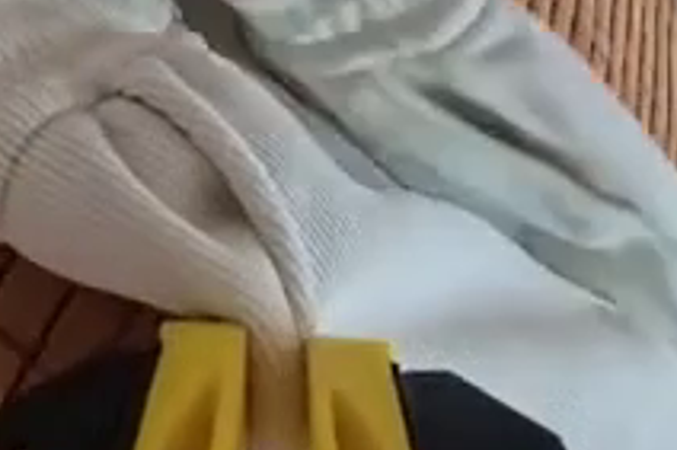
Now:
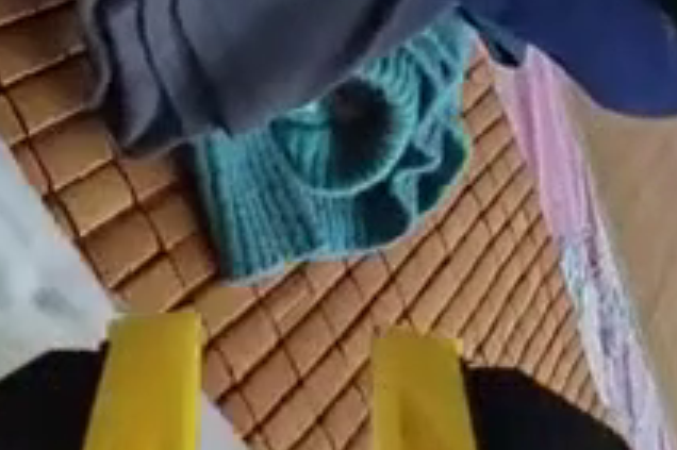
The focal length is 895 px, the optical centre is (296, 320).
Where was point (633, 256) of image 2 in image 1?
out of view
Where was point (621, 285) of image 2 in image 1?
out of view
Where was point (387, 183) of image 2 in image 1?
out of view
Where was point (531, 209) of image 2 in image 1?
out of view
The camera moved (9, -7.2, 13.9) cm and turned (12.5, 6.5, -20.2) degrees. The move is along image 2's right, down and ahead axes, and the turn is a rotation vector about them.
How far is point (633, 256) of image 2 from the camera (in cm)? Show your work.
In image 1: out of view, so can't triangulate
Depth by eye: about 113.2 cm
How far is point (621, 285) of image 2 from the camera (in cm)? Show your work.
In image 1: out of view, so can't triangulate
Depth by eye: about 106.5 cm
